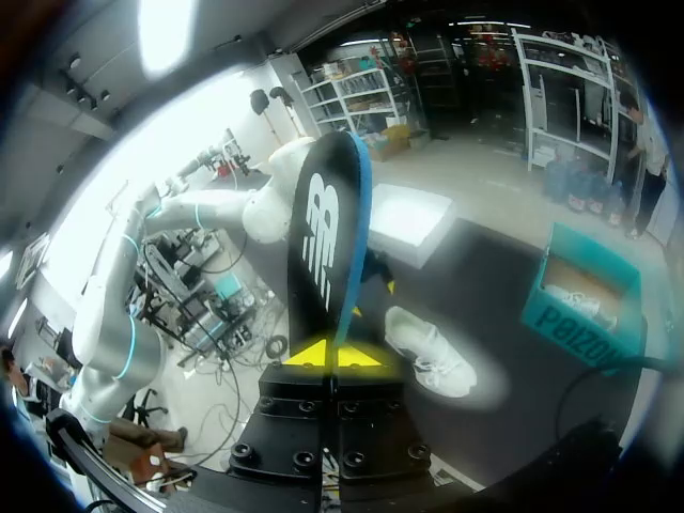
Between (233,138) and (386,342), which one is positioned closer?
(386,342)

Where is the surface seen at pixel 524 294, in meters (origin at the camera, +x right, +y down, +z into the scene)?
(0.555, 0.104, 0.486)

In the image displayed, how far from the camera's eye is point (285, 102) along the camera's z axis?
154.05 inches

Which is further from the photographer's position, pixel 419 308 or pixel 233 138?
pixel 233 138

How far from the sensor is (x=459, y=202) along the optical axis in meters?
2.006

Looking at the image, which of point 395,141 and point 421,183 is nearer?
point 421,183

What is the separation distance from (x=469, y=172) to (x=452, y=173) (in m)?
0.227

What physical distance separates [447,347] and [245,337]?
5.655 ft

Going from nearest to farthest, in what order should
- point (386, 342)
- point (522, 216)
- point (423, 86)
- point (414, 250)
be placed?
point (386, 342) → point (414, 250) → point (522, 216) → point (423, 86)

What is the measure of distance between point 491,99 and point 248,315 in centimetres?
561.9

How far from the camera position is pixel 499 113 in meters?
3.006

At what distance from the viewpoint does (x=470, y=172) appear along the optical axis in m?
2.262

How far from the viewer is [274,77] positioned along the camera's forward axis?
141.24 inches

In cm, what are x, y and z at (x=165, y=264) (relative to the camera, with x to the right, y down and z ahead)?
(-155.6, 4.9, 163.7)

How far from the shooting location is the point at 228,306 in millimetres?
1983

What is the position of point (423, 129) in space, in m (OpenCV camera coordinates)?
(1.480, -2.171, 3.136)

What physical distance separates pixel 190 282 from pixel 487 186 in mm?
3412

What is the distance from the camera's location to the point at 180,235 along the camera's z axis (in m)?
3.191

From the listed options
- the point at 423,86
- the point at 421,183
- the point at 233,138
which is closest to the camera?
the point at 233,138

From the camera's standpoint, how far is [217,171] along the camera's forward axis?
363.8cm

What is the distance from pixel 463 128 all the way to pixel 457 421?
4.512m

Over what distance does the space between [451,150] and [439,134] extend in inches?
32.45

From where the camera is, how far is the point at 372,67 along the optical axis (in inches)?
97.53
